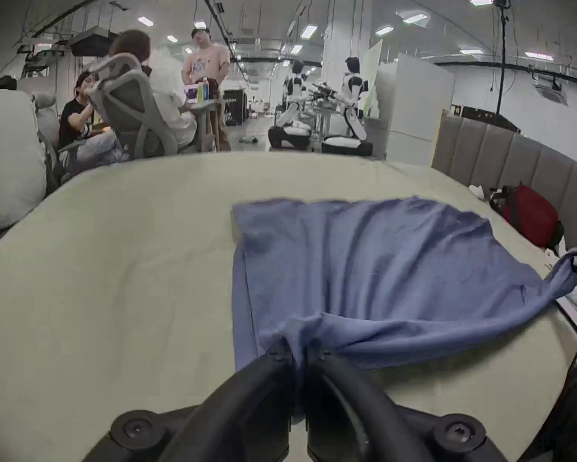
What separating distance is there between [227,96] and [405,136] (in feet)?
17.232

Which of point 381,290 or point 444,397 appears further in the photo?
point 381,290

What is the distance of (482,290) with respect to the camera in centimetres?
26.9

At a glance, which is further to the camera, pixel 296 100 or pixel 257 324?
pixel 296 100

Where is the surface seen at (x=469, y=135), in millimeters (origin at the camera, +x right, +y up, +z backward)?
(908, 507, -813)

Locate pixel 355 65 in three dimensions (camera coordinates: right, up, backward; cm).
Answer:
(88.2, 229.5, -243.6)

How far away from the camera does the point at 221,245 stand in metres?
0.345

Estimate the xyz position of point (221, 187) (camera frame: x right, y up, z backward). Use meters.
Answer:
(-0.175, 0.114, -0.562)

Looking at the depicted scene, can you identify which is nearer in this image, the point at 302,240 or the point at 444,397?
the point at 444,397

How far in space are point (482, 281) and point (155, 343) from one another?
1.640 ft

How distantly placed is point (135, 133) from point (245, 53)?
6.768 meters

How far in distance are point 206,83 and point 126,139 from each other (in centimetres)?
103.9

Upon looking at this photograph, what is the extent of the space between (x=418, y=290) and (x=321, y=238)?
6.72 inches

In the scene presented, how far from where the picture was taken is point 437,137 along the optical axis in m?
1.052

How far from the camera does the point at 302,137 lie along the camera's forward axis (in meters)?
3.619

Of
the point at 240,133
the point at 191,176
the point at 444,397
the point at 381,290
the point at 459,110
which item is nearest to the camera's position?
the point at 444,397

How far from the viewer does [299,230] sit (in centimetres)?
37.7

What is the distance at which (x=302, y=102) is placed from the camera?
133.56 inches

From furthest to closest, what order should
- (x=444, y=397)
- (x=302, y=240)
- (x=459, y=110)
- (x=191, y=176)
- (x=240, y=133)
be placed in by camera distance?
(x=240, y=133)
(x=459, y=110)
(x=191, y=176)
(x=302, y=240)
(x=444, y=397)

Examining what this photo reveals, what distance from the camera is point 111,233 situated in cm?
35.5

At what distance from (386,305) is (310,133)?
389.7 centimetres

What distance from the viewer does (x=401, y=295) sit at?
0.863ft

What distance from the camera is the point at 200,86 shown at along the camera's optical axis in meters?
1.578
